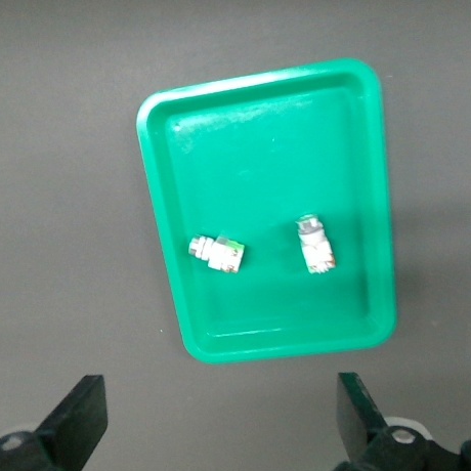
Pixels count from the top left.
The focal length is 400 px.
pre-approach TCP alignment for the green tray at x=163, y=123: 8.9 cm to the left, 18.3 cm up
the green tray camera distance: 46.0 cm
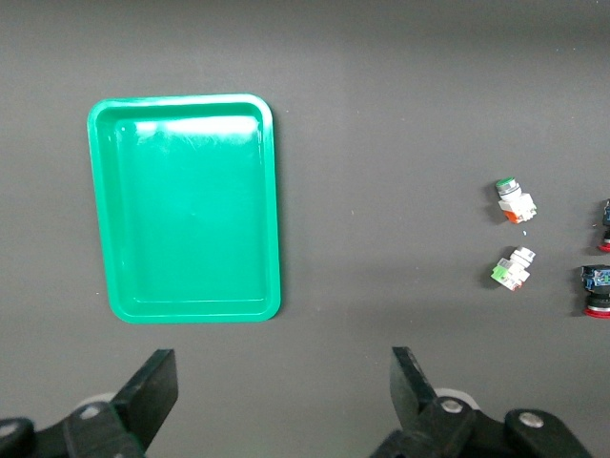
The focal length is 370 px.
pre-approach TCP alignment for the green tray at x=186, y=205: 17.6 cm to the left, 6.9 cm up
the green tray at x=186, y=205 camera distance: 56.4 cm
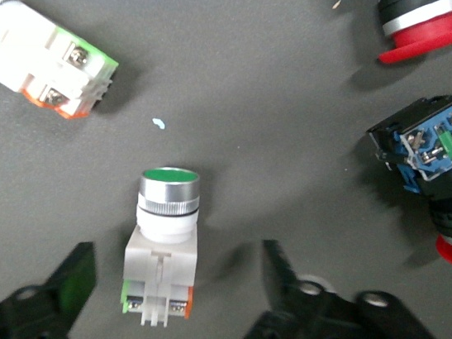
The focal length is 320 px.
pre-approach TCP alignment for the green button at x=163, y=252: 0.5 cm to the left, 1.9 cm up
the green button at x=163, y=252 camera distance: 13.5 cm
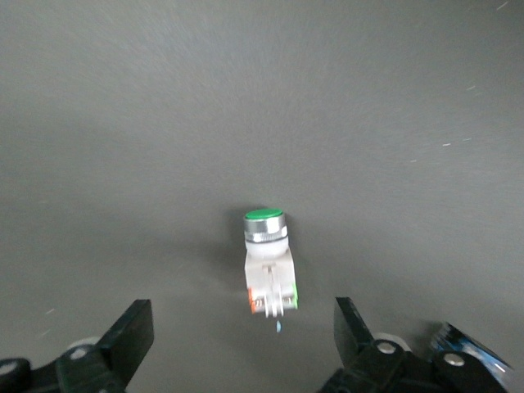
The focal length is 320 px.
pre-approach TCP alignment for the green button at x=266, y=264: 1.1 cm to the right, 2.1 cm up
the green button at x=266, y=264 camera distance: 19.4 cm
